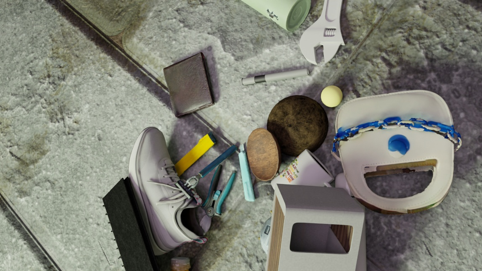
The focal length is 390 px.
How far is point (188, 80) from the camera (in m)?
0.82
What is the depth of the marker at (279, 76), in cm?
78.1
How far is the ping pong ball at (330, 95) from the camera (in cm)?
72.5
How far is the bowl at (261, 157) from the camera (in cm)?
74.2
